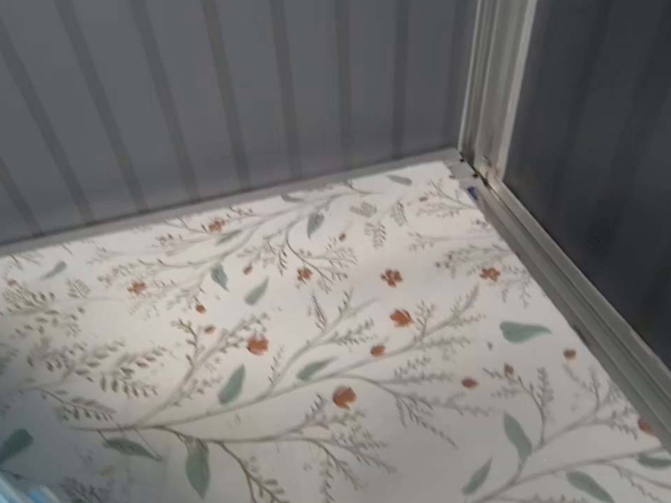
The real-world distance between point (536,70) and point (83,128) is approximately 41.2 centimeters.
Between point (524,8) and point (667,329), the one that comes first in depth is point (667,329).
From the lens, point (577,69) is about 38.6 centimeters away.
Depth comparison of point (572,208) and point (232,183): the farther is point (232,183).
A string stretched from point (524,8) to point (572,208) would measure 16.6 centimeters.
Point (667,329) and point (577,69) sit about 19.2 centimeters from each other.
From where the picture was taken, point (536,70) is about 43.5 centimeters away.
